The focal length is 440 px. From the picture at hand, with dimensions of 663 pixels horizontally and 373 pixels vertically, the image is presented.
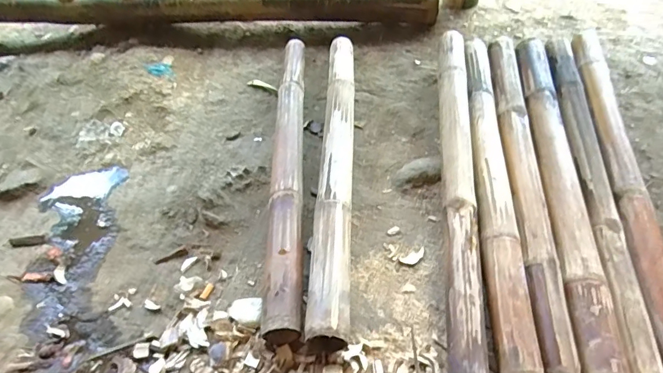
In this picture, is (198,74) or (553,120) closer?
(553,120)

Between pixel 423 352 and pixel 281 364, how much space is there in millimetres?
178

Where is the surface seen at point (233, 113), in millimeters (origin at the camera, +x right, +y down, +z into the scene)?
(-199, -150, 894)

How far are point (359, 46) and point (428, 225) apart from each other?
0.492 m

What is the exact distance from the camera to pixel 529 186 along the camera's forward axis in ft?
2.164

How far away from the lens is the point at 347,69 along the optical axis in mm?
874

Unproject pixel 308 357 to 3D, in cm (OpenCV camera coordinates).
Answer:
(-2.9, 21.6, 55.5)

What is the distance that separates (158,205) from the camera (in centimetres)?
74.8

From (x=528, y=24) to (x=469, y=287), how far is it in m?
0.706

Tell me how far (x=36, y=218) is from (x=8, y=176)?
0.129 metres

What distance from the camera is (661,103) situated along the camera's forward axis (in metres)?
0.824

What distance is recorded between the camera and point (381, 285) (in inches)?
24.27

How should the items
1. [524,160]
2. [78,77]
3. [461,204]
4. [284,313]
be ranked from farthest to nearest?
[78,77], [524,160], [461,204], [284,313]

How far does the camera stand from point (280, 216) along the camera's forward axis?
63.8cm

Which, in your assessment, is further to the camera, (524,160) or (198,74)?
(198,74)

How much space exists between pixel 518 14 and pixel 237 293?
88.0cm

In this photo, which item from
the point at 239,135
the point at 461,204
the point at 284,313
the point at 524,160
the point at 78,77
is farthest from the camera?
the point at 78,77

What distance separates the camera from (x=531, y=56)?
2.755 feet

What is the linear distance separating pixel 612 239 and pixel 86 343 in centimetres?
74.3

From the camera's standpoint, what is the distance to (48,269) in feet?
2.256

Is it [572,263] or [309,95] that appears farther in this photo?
[309,95]

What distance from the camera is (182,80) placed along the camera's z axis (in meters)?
0.967

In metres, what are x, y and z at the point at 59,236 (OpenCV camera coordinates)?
(-0.454, 0.084, 0.732)
